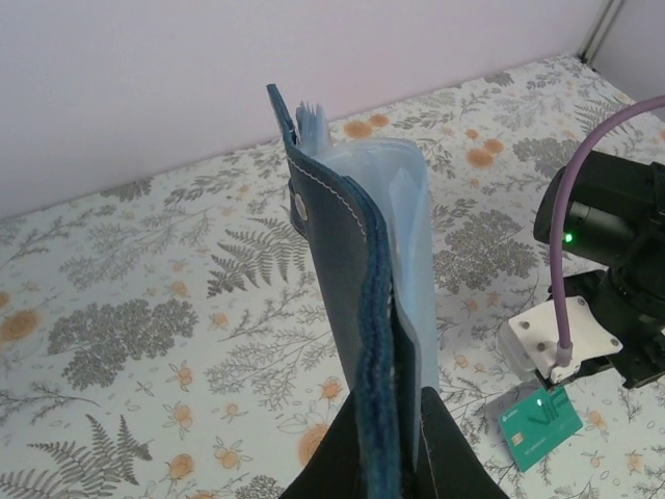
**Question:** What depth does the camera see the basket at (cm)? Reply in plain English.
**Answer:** I can't see the basket here.

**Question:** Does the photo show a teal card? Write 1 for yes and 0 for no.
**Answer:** 1

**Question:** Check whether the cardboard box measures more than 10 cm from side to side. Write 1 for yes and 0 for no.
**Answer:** No cardboard box in view, so I can't say.

